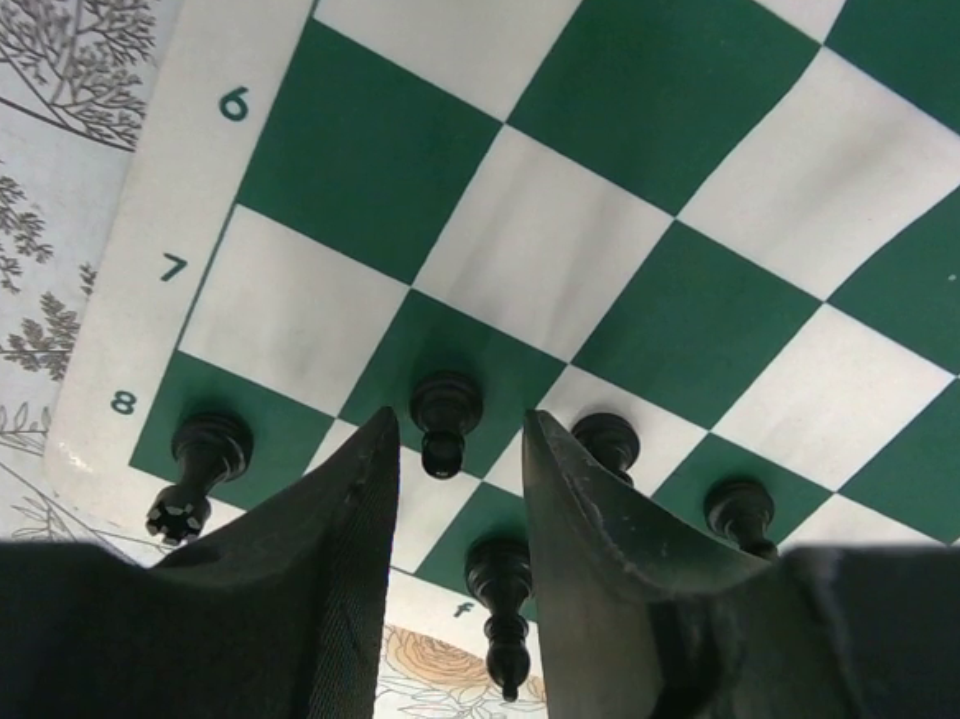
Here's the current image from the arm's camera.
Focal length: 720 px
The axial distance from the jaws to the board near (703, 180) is 23mm.
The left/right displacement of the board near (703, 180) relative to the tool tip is 44mm to the right.
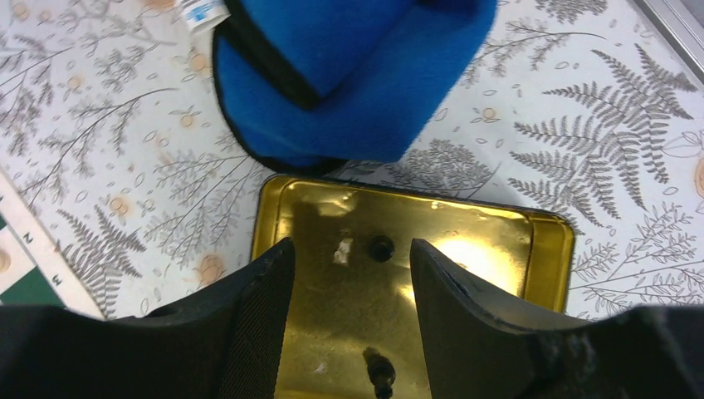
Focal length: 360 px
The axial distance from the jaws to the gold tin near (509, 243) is 50mm.
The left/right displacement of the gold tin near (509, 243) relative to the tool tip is 102mm to the right.
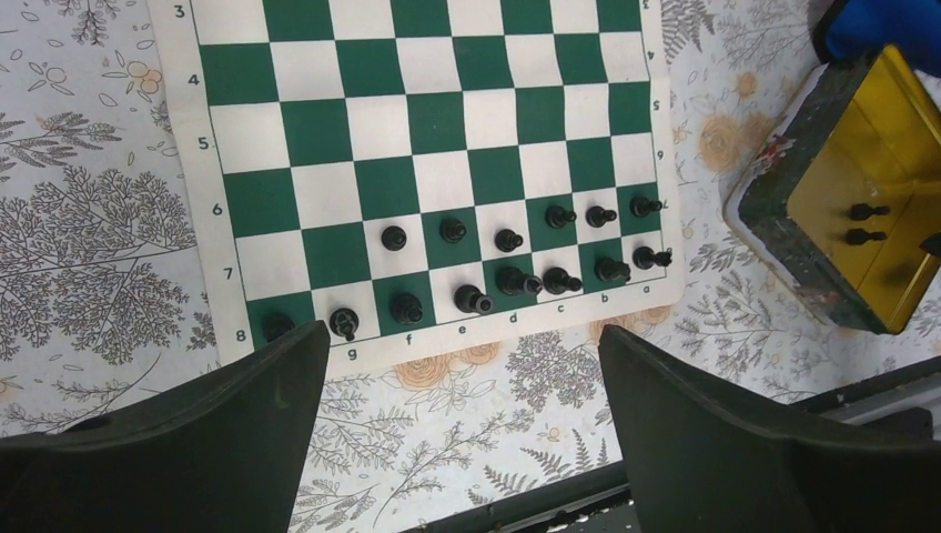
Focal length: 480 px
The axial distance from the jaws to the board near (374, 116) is 181mm.
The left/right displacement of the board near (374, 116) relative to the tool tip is 59mm to the left.
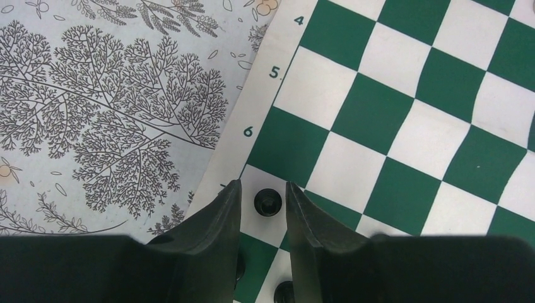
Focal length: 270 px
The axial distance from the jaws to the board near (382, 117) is 38mm.
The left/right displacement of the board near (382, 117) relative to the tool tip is 69mm to the right.
